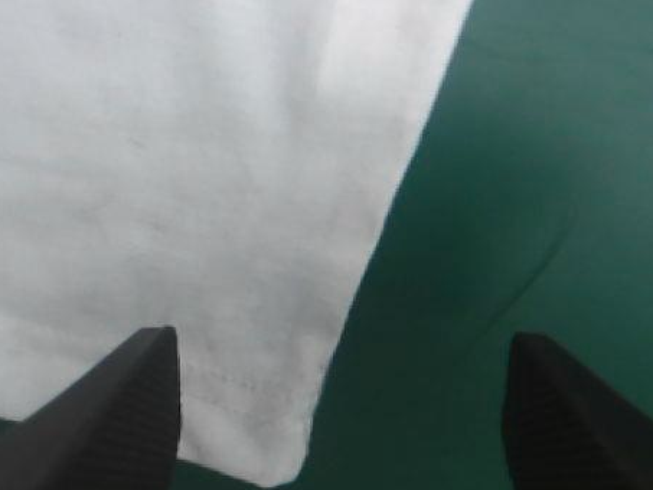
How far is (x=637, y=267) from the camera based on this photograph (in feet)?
0.466

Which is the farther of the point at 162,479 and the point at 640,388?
the point at 640,388

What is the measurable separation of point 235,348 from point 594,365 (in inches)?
2.94

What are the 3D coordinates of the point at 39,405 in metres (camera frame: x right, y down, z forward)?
(-0.063, 0.035, 0.161)

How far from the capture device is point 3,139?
13.6 centimetres

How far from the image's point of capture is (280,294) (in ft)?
0.481

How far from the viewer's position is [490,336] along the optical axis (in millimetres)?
149

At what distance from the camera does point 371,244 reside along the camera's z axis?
14.1cm

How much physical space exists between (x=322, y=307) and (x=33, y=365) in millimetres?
64

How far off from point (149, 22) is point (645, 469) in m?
0.102

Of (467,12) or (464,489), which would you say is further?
(464,489)

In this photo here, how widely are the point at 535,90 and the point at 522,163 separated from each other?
0.014 metres

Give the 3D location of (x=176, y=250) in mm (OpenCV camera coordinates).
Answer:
(-30, 1, 144)

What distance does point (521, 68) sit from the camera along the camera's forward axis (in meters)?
0.128

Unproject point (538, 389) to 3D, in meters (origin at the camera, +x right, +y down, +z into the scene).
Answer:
(0.031, 0.021, 0.106)

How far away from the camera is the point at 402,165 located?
5.28 inches

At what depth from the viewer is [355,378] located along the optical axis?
6.04 inches

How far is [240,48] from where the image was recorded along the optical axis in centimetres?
12.5

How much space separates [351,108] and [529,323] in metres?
0.058

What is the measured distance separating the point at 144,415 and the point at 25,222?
0.059 m
